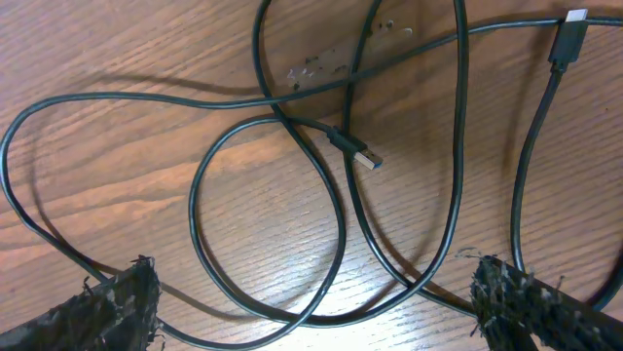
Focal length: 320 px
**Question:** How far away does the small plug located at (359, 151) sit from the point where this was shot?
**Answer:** 0.182 m

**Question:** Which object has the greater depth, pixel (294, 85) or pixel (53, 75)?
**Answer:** pixel (53, 75)

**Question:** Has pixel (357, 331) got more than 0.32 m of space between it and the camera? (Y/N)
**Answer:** N

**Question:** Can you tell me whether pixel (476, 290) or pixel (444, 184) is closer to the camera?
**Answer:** pixel (476, 290)

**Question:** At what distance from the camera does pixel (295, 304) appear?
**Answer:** 0.203 m

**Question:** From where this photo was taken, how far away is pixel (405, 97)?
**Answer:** 0.191 m

